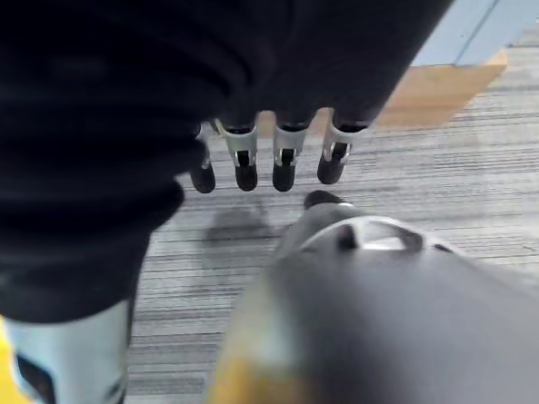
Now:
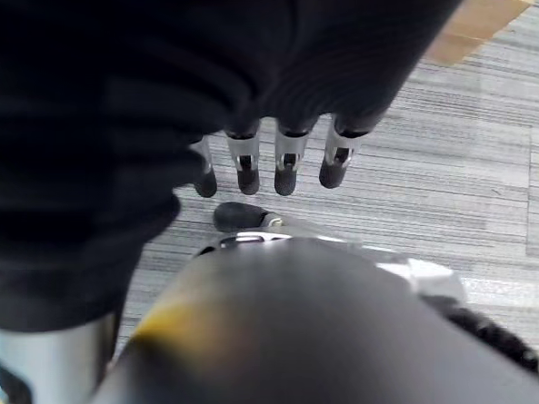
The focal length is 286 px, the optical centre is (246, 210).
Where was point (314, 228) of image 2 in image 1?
hidden
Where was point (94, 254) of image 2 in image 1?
on the gripper
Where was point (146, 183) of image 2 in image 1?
on the gripper
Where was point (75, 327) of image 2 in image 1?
on the gripper
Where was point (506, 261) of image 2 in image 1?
out of view
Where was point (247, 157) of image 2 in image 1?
on the gripper
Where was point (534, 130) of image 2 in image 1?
out of view
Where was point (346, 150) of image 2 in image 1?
on the gripper
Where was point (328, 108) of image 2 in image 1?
on the gripper
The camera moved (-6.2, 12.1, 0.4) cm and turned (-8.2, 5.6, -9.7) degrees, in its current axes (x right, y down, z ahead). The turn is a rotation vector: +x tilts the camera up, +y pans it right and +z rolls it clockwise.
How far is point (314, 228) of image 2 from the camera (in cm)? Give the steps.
Same point in image 1: hidden, so can't triangulate
Depth by eye: about 61.4 cm
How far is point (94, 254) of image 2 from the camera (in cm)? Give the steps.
Same point in image 1: it moves with the camera, so can't triangulate
Depth by eye: about 6.0 cm
